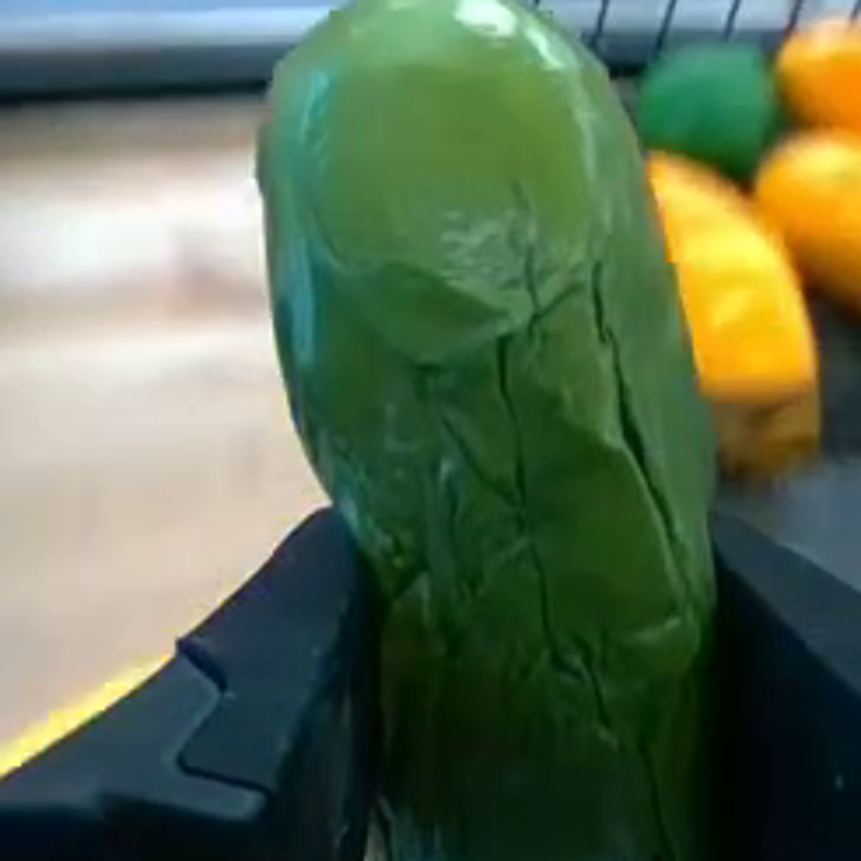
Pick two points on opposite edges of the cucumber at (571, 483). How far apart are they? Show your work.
True span ≈ 3.0 cm
Edge pixels: (348, 521), (711, 461)
Apparent span = √((711 - 348)² + (521 - 461)²) = 368 px
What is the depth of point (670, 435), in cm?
9.0
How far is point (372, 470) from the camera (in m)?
0.09
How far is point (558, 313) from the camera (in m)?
0.08
